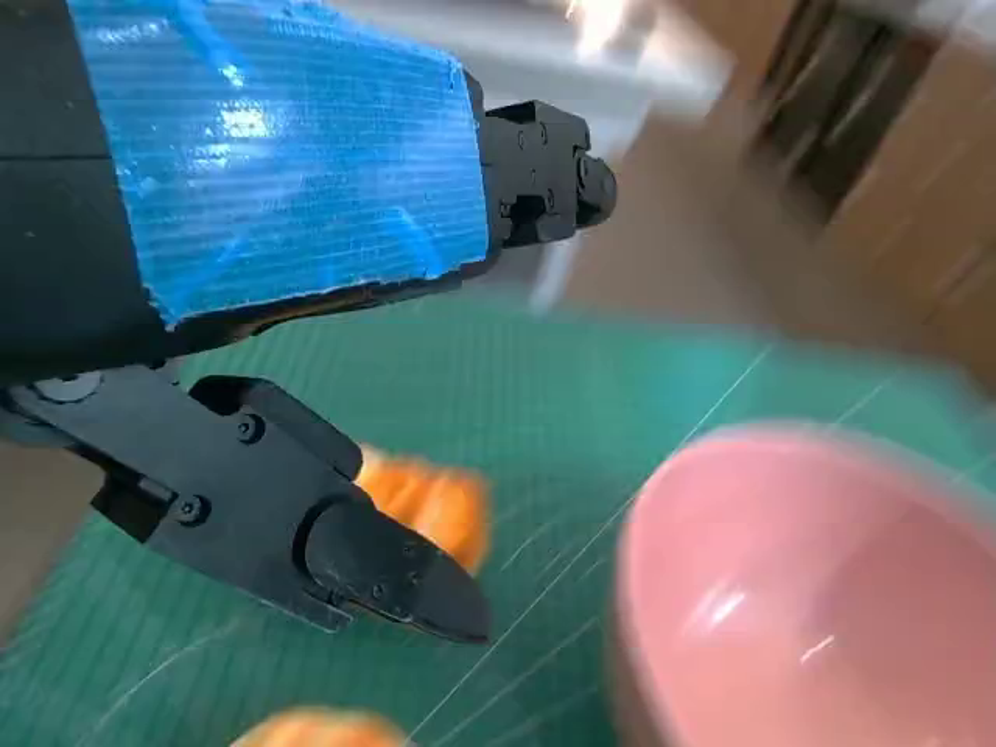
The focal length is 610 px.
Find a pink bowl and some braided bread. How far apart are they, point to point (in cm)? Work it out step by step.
Pink bowl: at (810, 592), depth ~ 28.7 cm
Braided bread: at (428, 506), depth ~ 27.6 cm
Gap in the image plane ~ 18.4 cm
Depth gap = 28.7 - 27.6 = 1.1 cm
Distance = sqrt(gap in the image plane**2 + depth gap**2) = sqrt(18.4**2 + 1.1**2) = 18.4 cm
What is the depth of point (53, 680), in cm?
22.5
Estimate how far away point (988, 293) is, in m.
1.705
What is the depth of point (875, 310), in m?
1.823
